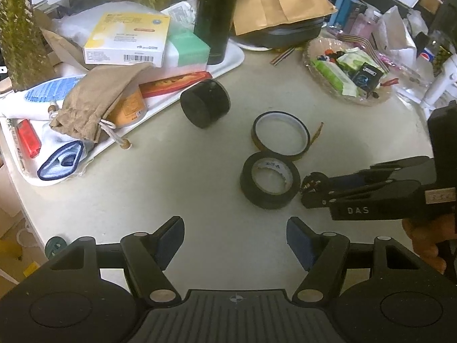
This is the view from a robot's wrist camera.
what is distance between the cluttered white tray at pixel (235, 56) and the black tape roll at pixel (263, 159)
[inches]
9.5 in
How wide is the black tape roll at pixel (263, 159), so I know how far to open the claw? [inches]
2.8 in
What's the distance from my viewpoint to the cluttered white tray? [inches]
17.4 in
